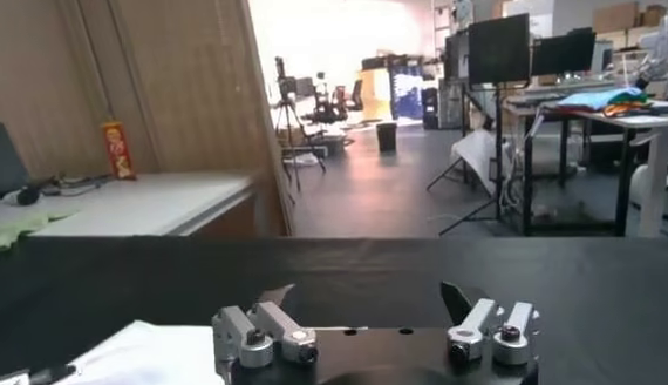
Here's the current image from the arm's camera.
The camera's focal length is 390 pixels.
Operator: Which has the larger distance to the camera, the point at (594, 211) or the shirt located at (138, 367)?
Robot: the point at (594, 211)
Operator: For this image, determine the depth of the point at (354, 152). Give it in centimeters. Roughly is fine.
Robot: 545 cm
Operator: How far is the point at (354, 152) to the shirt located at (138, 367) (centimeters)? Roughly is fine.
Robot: 511 cm
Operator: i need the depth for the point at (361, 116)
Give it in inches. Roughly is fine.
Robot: 256 in
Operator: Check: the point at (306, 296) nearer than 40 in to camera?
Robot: yes
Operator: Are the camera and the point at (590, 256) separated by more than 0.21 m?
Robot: yes
